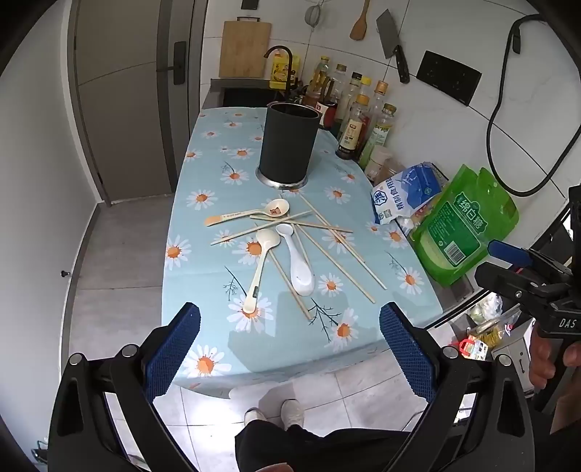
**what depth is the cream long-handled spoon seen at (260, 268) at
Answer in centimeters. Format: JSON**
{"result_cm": 33.4}

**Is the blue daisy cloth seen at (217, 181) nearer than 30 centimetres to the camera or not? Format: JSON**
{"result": false}

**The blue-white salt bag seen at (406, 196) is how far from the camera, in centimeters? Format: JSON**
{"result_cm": 43.9}

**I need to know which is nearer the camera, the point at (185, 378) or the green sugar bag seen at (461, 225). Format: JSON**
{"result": "point at (185, 378)"}

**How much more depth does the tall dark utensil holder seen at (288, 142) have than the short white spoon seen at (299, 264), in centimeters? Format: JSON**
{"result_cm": 5.9}

